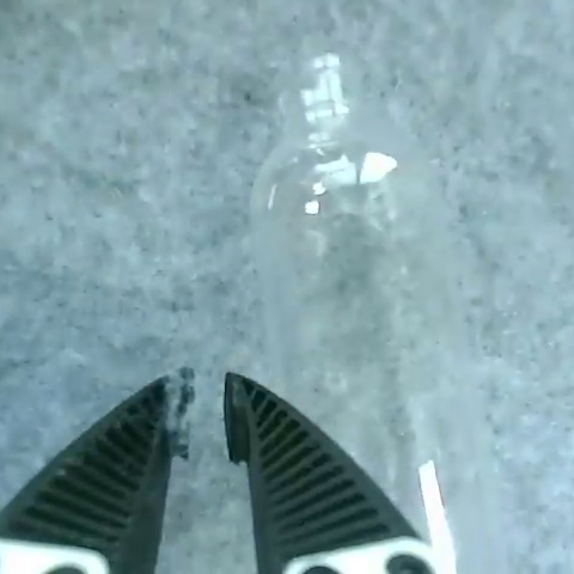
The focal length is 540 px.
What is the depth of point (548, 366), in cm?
14.3
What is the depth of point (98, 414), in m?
0.128
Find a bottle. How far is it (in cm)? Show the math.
Location: (360, 268)
Opposite edges: (266, 332), (467, 306)
Apparent size = √((467 − 266)² + (332 − 306)²) = 203 px
Actual size ≈ 5.4 cm
Distance from the camera = focal length × actual size ÷ apparent size = 540 × 5.4 ÷ 203 = 14.4 cm
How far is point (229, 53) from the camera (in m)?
0.142
